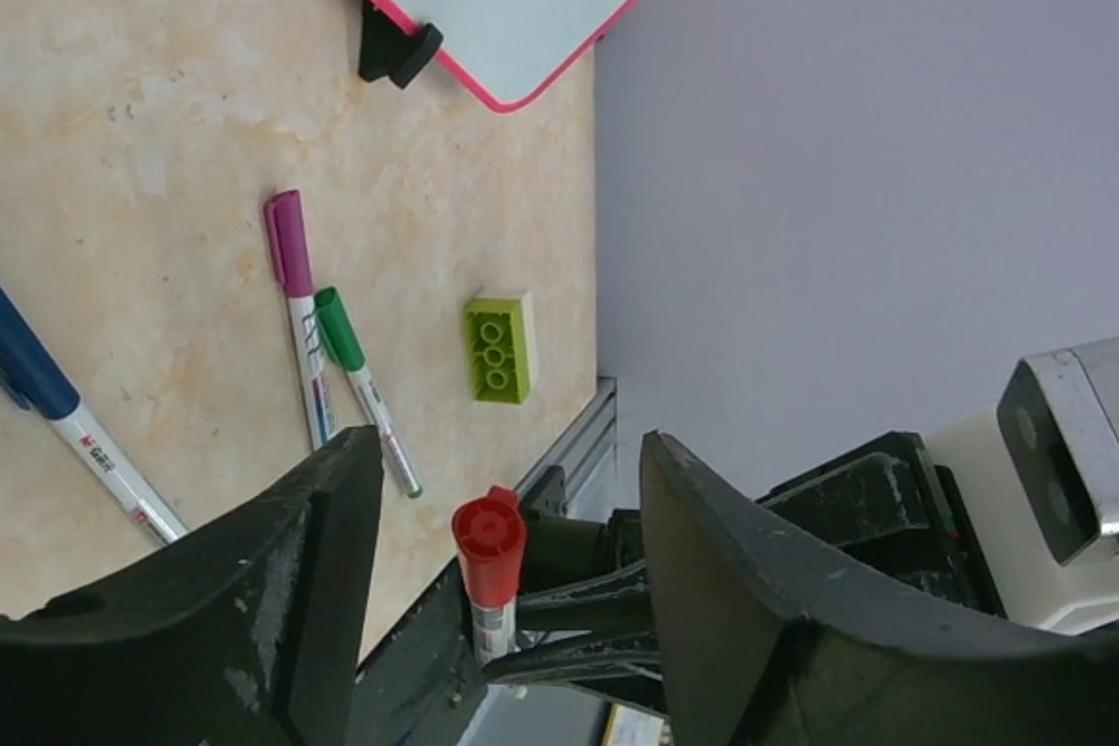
Listing the purple marker at (283, 208) and the red-ended marker at (487, 525) by position from left to right, someone accidentally reversed the order. Which ended up last, the red-ended marker at (487, 525) or the purple marker at (283, 208)?
[1] the red-ended marker [2] the purple marker
Answer:
2
Suppose scene points in front of the lens get negative z values. Which object's z is the maximum of the two, the red-ended marker at (487, 525) or the green brick at (498, 320)?
[1] the green brick [2] the red-ended marker
Answer:
2
Moving a pointer rightward across the image, is the purple marker at (283, 208) reached after the green brick at (498, 320)?
[1] no [2] yes
Answer:
1
If the camera had to dodge the green-capped marker at (339, 339), which way should it dodge, left or right?
[1] left [2] right
Answer:
2
With a depth crop keeping only points closer than some threshold, which of the green brick at (498, 320) or the purple marker at (283, 208) could be kept while the other is removed?
[1] the purple marker [2] the green brick
Answer:
1
If the photo were rotated 90 degrees clockwise, which would be further right: the green-capped marker at (339, 339) or the purple marker at (283, 208)?
[1] the green-capped marker [2] the purple marker
Answer:
2
